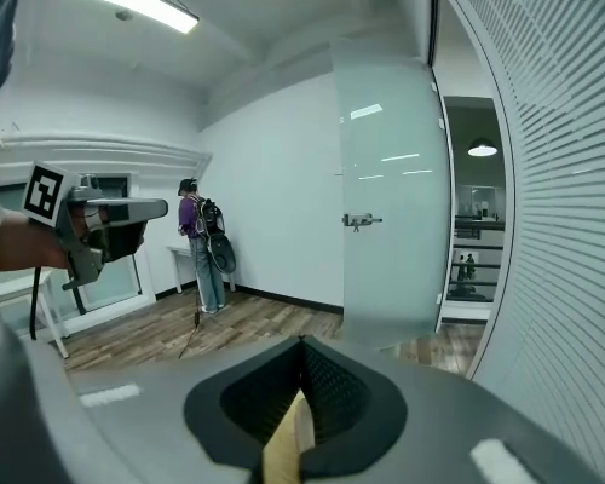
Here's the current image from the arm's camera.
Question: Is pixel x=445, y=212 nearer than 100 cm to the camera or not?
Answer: No

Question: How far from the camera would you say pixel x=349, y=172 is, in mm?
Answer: 1029 mm

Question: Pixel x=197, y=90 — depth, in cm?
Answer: 235.3 cm

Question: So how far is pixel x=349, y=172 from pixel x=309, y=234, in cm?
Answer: 96.7 cm

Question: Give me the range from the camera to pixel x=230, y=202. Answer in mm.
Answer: 2410 mm

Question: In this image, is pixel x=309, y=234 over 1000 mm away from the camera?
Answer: Yes

